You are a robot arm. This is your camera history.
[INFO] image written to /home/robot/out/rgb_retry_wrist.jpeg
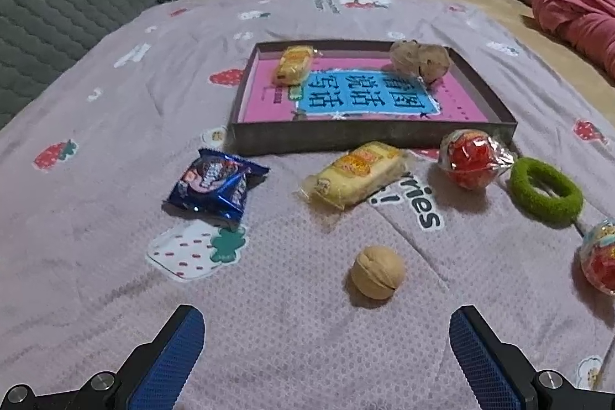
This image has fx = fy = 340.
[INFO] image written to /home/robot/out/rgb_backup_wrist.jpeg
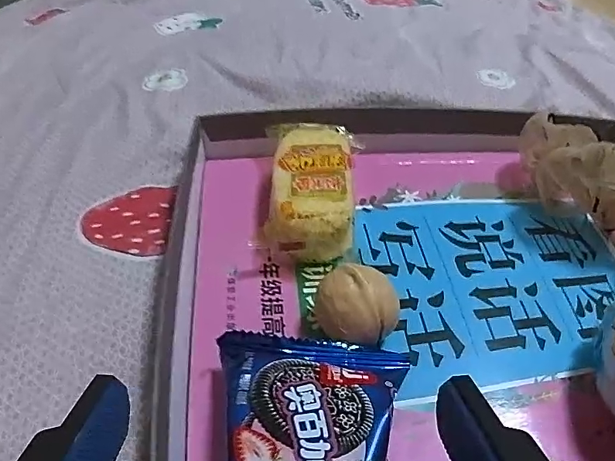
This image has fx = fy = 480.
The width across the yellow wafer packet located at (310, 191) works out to 3.9 centimetres.
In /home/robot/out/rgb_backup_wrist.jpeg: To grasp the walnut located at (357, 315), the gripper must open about 3.4 centimetres.
